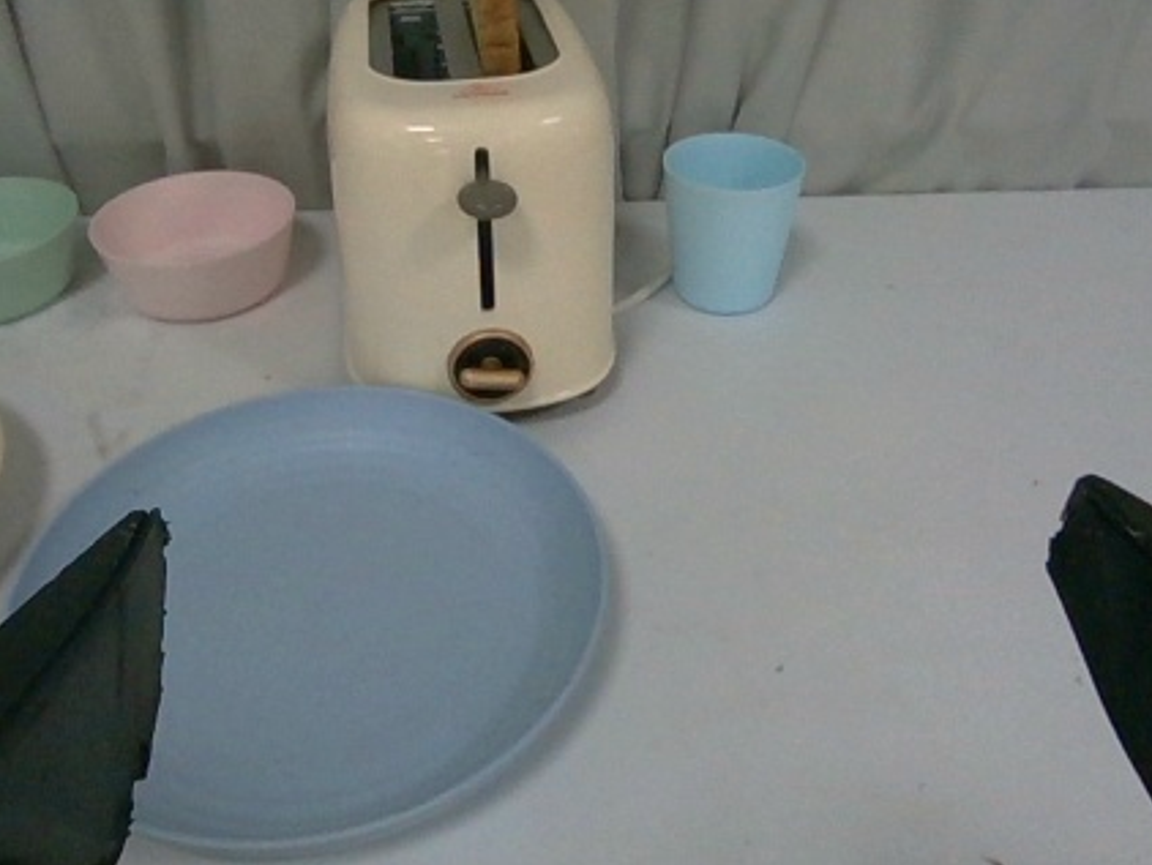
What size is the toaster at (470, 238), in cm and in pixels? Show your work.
Actual size ≈ 19.5 cm
Edges: (470, 23), (470, 402)
Size in the image = 402 - 23 = 379 px
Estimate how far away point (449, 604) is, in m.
0.43
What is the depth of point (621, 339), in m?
0.59
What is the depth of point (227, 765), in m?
0.37
